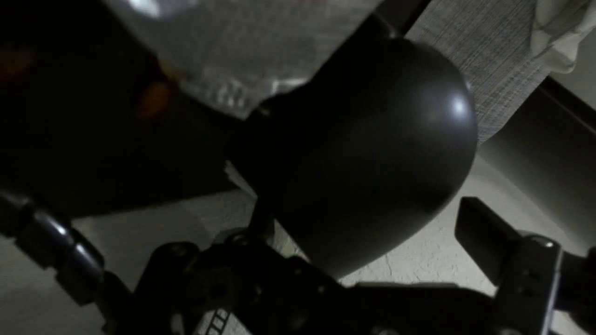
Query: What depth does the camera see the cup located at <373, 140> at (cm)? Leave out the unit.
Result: 12.7
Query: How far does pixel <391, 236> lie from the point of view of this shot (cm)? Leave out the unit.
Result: 14.6
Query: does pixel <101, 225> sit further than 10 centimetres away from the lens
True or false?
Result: true
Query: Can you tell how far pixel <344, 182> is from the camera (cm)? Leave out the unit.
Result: 13.0
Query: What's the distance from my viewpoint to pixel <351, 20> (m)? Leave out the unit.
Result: 0.077
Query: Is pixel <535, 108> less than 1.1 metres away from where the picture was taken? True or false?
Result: true
